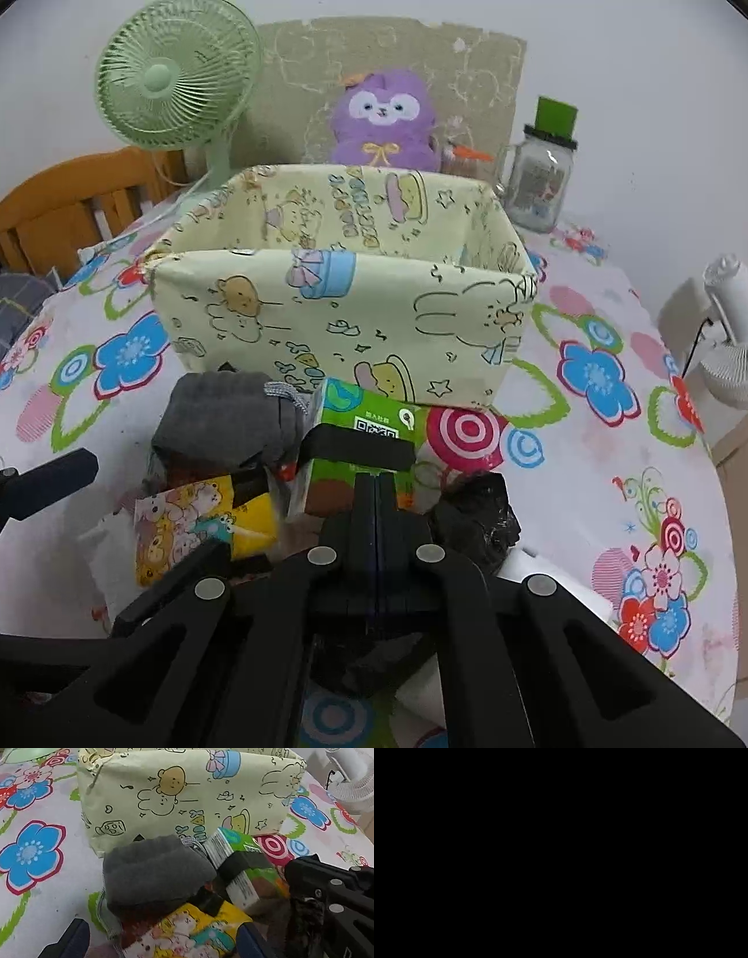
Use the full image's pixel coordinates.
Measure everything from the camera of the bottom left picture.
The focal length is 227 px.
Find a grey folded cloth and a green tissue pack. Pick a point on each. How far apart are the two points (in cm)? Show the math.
Grey folded cloth: pixel (152, 873), depth ≈ 16.0 cm
Green tissue pack: pixel (247, 873), depth ≈ 15.4 cm
Difference in the image plane ≈ 6.8 cm
Depth difference = 16.0 - 15.4 = 0.6 cm
Distance = √(difference in the image plane² + depth difference²) = √(6.8² + 0.6²) = 6.8 cm
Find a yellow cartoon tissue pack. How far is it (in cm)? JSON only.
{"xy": [185, 954], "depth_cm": 12.5}
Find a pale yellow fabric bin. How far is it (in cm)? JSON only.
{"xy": [188, 789], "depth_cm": 15.8}
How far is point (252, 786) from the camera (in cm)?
17.0
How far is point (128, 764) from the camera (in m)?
0.133
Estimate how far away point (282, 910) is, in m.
0.164
